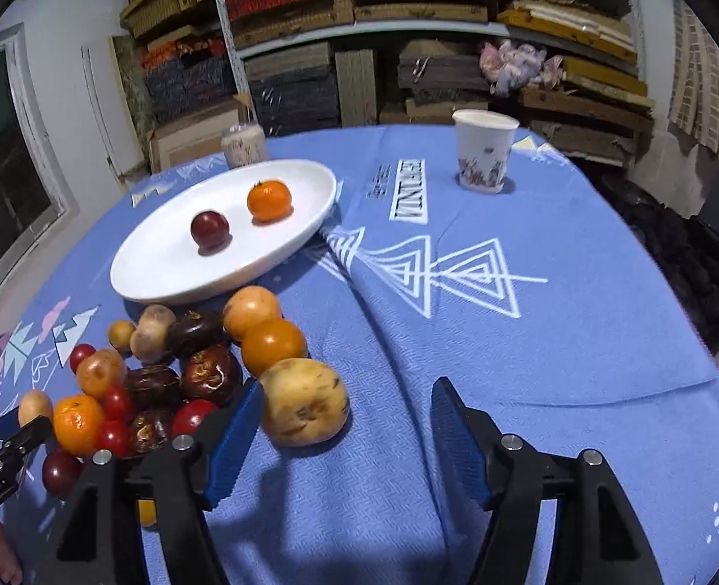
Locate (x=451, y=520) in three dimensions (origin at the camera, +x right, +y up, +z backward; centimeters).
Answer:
(4.0, -9.5, -9.6)

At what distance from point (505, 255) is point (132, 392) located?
0.930 ft

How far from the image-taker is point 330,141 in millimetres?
470

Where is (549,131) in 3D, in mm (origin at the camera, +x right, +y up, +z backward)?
(788, 670, -932)

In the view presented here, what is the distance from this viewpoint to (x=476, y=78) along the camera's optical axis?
93.6cm

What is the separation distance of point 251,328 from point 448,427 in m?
0.116

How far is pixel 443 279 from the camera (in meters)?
0.210

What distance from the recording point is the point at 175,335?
164 millimetres

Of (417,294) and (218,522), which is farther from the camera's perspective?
(417,294)

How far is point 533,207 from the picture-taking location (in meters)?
0.270

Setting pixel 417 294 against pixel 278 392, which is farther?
pixel 417 294

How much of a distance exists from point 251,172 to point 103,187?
132.6 centimetres

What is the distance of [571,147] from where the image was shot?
93.6 cm

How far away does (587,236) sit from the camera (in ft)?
0.748

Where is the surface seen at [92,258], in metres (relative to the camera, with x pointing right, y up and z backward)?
(-0.426, 0.060, -0.340)

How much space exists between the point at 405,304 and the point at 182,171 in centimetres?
60.0

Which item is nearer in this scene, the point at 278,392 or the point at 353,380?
the point at 278,392

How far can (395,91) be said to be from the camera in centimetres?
113.1

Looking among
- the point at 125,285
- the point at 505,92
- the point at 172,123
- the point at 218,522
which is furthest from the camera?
the point at 172,123

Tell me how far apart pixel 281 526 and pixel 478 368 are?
132mm

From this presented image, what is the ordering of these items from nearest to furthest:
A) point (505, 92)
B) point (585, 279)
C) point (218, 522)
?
point (218, 522) < point (585, 279) < point (505, 92)

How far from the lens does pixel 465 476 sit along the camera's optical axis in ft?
0.240

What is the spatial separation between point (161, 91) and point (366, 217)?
5.529 ft
